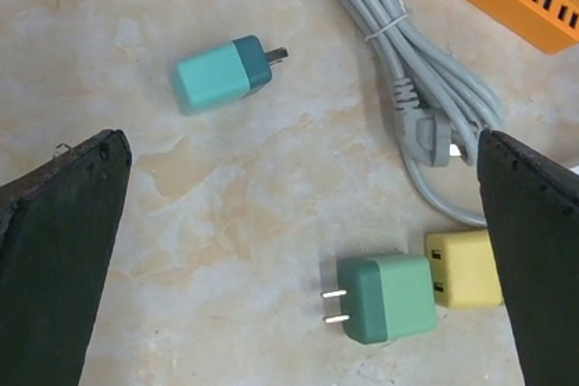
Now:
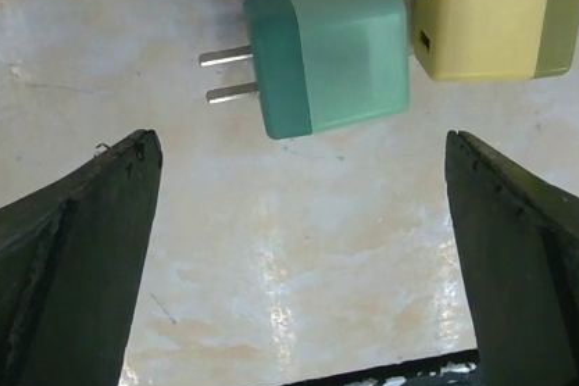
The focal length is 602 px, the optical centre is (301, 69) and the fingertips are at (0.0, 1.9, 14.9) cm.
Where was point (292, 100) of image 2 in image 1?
[377, 315]
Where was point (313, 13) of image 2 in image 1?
[385, 262]
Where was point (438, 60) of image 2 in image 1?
[449, 293]
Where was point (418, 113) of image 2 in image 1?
[437, 344]
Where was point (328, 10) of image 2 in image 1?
[393, 261]
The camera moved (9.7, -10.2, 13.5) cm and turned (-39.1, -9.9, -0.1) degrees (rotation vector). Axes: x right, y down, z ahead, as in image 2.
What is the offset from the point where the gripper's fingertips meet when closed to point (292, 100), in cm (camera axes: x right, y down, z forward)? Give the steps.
Match in image 1: (377, 315)
Lens distortion: small
Without the rotation = (377, 315) rotated by (39.1, 9.9, 0.1) degrees = (486, -113)
Parallax in y = -113 - 100 = -213 px
Pixels from centre = -113 - 69 = -182 px
Depth = (focal length * move down - pixels from centre * move ahead) / parallax = (602 * (-10.2) - (-182) * 13.5) / (-213) = (-6140.4 - (-2457)) / (-213) = -3683.4 / (-213) = 17.3 cm
Right of the camera = (x - centre x) * depth / focal length = (292 - 301) * 17.3 / 602 = -0.3 cm
Down from the camera = (y - centre y) * depth / focal length = (100 - 69) * 17.3 / 602 = 0.9 cm
Offset = (right, down, depth) - fingertips = (-0.3, 0.9, 17.3) - (0.0, 1.9, 14.9) = (-0.3, -1.0, 2.4) cm
Would the fingertips close on that exact spot? no
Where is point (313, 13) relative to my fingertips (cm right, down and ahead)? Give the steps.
Match in image 1: (385, 262)
Lens distortion: small
Without the rotation = (385, 262) rotated by (39.1, 9.9, 0.1) degrees = (502, -168)
Parallax in x = 502 - 313 = 189 px
Pixels from centre = 502 - 301 = 201 px
Depth = (focal length * move right - pixels from centre * move ahead) / parallax = (602 * 9.7 - 201 * 13.5) / 189 = (5839.4 - 2713.5) / 189 = 3125.9 / 189 = 16.5 cm
Right of the camera = (x - centre x) * depth / focal length = (313 - 301) * 16.5 / 602 = 0.3 cm
Down from the camera = (y - centre y) * depth / focal length = (13 - 69) * 16.5 / 602 = -1.5 cm
Offset = (right, down, depth) - fingertips = (0.3, -1.5, 16.5) - (0.0, 1.9, 14.9) = (0.3, -3.4, 1.6) cm
Would the fingertips close on that exact spot? no
